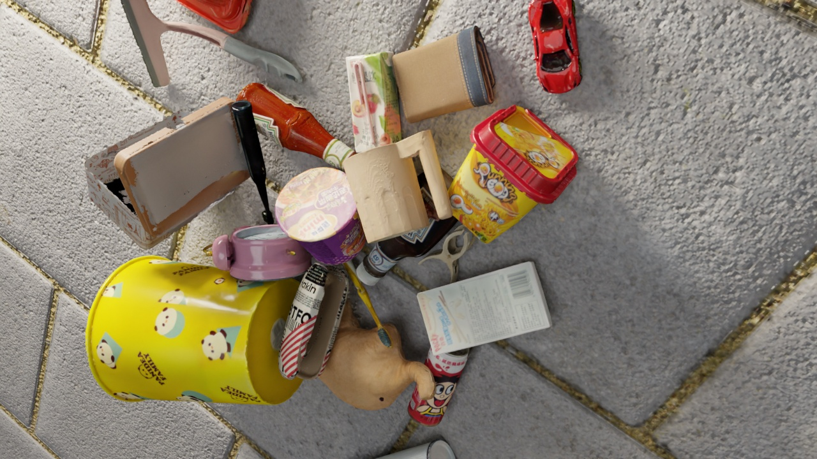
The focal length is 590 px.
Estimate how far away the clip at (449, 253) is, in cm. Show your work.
Endpoints: (474, 237), (449, 280)
Physical size ≈ 6.4 cm
Apparent size = √((474 - 449)² + (280 - 237)²) = 50 px
Depth = focal length × physical size / apparent size = 590 × 6.4 / 50 = 75.5 cm
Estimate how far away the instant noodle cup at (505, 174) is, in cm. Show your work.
Endpoints: (547, 125), (461, 223)
Physical size ≈ 14.9 cm
Apparent size = √((547 - 461)² + (223 - 125)²) = 130 px
Depth = focal length × physical size / apparent size = 590 × 14.9 / 130 = 67.6 cm
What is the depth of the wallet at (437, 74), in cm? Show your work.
Endpoints: (397, 85), (490, 63)
Physical size ≈ 11.5 cm
Apparent size = √((490 - 397)² + (85 - 63)²) = 96 px
Depth = focal length × physical size / apparent size = 590 × 11.5 / 96 = 70.7 cm
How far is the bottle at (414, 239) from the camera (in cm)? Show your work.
Endpoints: (426, 180), (360, 280)
Physical size ≈ 16.0 cm
Apparent size = √((426 - 360)² + (280 - 180)²) = 120 px
Depth = focal length × physical size / apparent size = 590 × 16.0 / 120 = 78.7 cm
